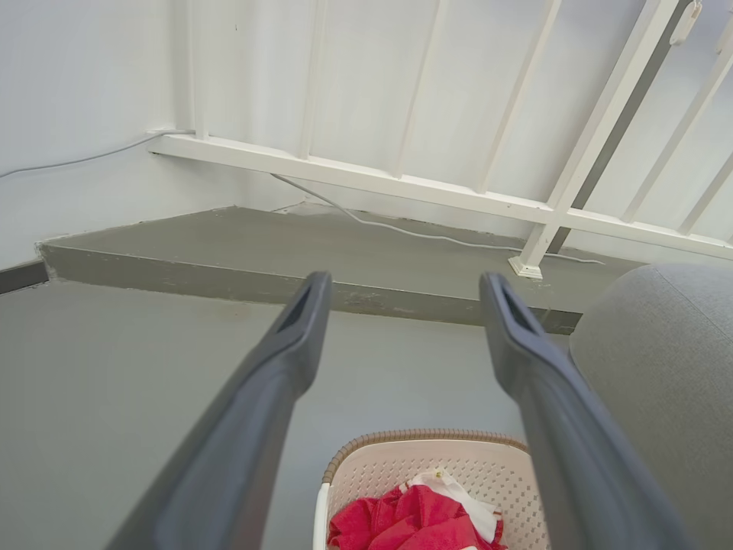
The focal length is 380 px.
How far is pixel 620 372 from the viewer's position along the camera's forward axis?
1.756 feet

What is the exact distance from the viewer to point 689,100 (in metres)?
0.828

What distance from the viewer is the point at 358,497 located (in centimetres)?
47.3

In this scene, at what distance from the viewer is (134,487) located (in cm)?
46.5

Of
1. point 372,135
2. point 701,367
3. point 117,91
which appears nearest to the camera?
point 701,367

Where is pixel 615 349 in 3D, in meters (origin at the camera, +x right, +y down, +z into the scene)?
(0.386, 0.116, 0.553)

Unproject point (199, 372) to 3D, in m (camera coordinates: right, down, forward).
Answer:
(-0.263, 0.154, 0.610)

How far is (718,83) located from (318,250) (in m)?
0.892

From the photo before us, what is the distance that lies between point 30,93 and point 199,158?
0.251 metres

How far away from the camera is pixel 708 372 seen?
1.378ft

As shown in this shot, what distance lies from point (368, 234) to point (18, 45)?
0.675m

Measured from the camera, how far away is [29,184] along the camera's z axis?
0.591 metres

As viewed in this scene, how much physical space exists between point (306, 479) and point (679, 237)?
1.007 m

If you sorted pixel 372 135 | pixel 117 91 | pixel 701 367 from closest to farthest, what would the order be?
pixel 701 367, pixel 117 91, pixel 372 135

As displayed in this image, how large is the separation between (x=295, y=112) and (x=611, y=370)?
827 mm

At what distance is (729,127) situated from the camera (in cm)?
77.5

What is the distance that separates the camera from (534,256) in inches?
35.13

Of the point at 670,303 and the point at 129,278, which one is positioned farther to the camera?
the point at 129,278

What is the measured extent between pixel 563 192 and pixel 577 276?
287 mm

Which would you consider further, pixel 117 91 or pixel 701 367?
pixel 117 91

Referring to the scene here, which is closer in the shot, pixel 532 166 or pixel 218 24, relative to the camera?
pixel 218 24

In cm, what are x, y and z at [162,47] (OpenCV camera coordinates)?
(-33.8, -37.6, 61.2)

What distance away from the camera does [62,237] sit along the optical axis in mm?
674
